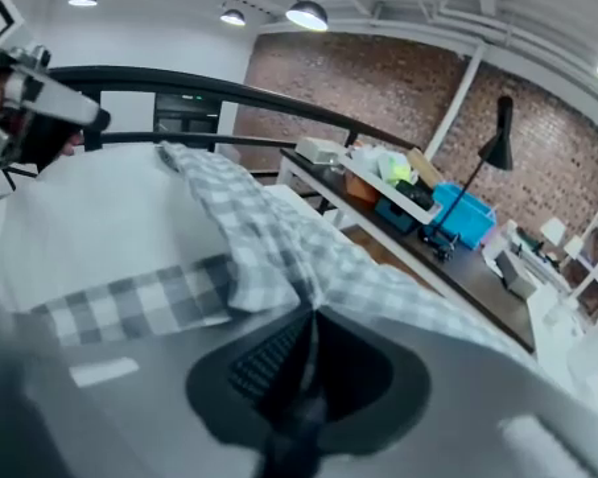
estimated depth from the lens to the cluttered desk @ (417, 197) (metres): 0.55
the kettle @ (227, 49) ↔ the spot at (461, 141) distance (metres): no kettle in this image
